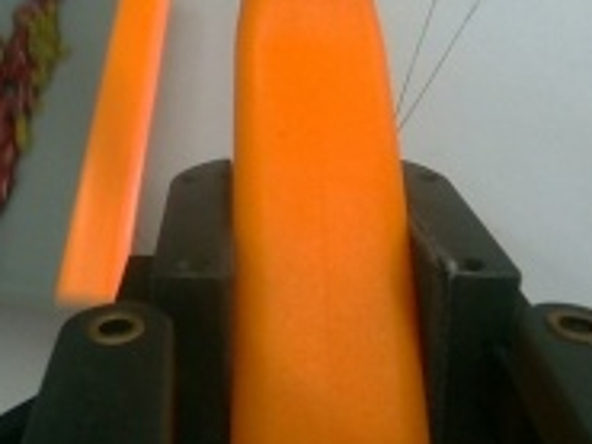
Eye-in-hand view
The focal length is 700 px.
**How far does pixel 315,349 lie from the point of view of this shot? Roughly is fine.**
about 0.08 meters

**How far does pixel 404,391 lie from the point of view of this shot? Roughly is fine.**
about 0.08 meters

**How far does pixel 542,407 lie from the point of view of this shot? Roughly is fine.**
about 0.07 meters

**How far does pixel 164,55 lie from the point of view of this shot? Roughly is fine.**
about 0.28 meters

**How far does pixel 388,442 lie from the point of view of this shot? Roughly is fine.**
about 0.08 meters

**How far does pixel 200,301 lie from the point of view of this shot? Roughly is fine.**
about 0.08 meters

